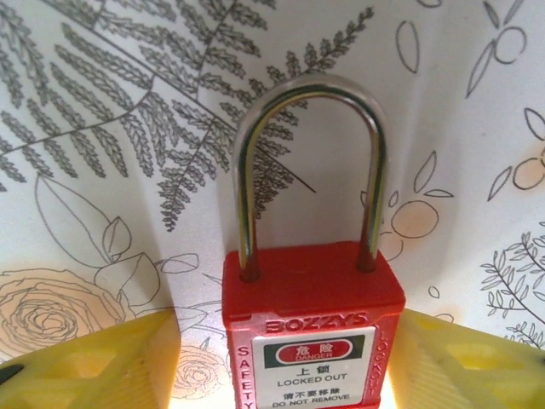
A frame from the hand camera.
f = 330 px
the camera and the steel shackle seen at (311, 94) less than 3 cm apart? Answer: No.
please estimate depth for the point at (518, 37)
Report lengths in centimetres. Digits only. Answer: 6.5
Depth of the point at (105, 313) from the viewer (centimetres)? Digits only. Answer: 8.9
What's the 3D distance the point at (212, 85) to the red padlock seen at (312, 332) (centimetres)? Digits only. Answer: 5.6
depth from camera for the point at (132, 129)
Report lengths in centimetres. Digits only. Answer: 6.6
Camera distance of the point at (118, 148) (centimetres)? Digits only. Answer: 6.8
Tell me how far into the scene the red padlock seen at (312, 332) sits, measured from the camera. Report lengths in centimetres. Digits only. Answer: 7.3
